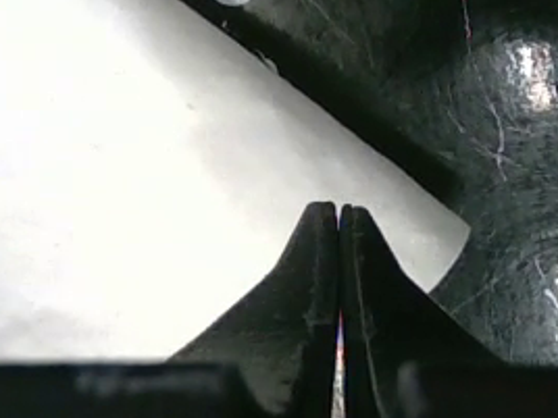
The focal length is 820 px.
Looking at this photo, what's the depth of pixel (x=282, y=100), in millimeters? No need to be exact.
175

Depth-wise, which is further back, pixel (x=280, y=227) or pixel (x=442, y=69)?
pixel (x=280, y=227)

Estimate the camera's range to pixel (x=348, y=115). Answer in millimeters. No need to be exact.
175

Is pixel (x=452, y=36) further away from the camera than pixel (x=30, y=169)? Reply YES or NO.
NO

